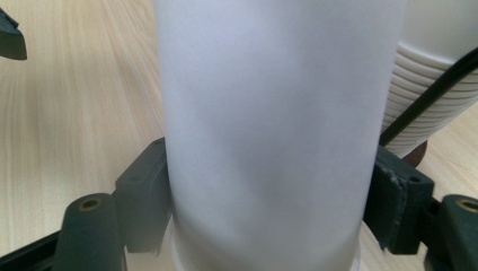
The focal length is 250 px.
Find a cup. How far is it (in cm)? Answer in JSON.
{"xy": [271, 130], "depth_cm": 5.2}
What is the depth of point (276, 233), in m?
0.06
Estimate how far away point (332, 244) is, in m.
0.07
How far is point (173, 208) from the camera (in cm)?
7.9
